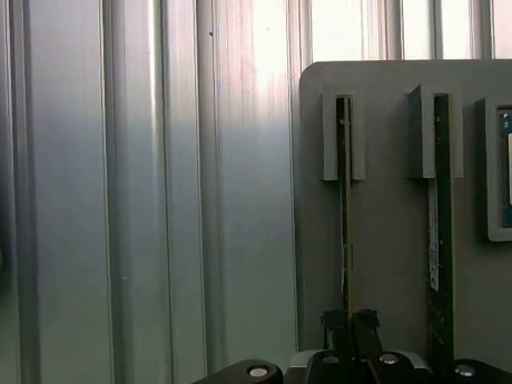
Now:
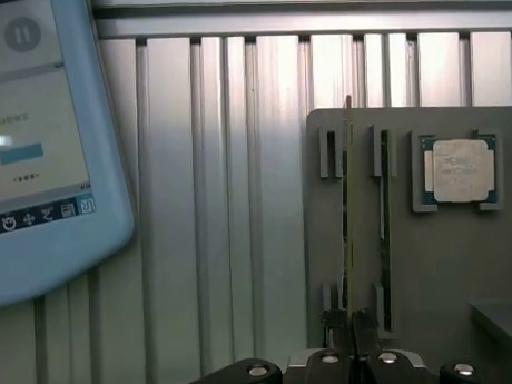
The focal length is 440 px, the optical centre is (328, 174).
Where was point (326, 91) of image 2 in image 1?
[334, 39]
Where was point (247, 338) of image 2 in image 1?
out of view
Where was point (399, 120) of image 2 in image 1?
[462, 81]
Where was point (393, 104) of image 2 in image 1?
[448, 57]
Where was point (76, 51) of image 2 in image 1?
out of view
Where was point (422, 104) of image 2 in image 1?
[497, 57]
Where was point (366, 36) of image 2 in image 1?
out of view
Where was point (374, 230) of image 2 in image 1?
[418, 273]
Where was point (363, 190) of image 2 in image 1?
[399, 204]
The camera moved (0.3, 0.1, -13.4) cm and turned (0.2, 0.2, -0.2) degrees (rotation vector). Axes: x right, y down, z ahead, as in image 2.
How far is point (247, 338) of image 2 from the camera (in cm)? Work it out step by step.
In image 1: out of view, so can't triangulate
Estimated depth ≈ 32.0 cm
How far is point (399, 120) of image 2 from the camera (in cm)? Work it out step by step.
In image 1: (462, 81)
Lens distortion: small
Corrected for the turn = (462, 81) rotated by (-0.2, -0.2, 0.2) degrees = (461, 83)
Shift in x = 461 − 399 = 62 px
Pixels from centre = 461 − 328 = 133 px
Depth = (focal length × move right − pixels from centre × move ahead) / shift = (440 × 0.3 − 133 × (-13.4)) / 62 = (132 − (-1782.2)) / 62 = 1914.2 / 62 = 30.9 cm
